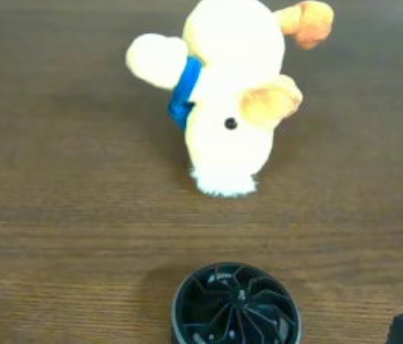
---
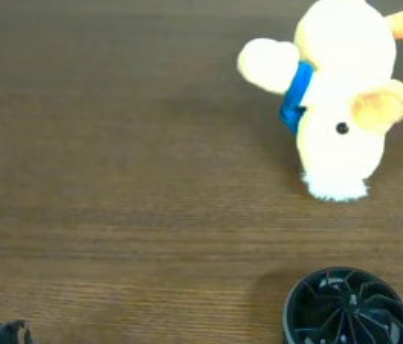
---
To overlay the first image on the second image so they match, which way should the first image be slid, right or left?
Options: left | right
right
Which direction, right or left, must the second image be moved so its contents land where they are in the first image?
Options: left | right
left
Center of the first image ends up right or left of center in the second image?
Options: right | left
right
